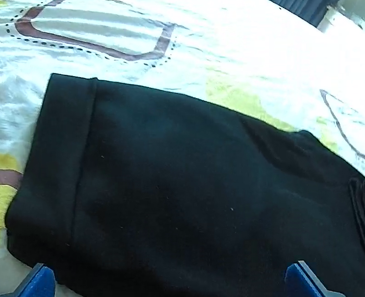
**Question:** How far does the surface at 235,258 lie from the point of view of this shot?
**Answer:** 6.9 inches

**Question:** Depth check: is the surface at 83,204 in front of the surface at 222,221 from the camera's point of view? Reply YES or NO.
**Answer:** YES

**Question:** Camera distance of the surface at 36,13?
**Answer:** 12.8 inches

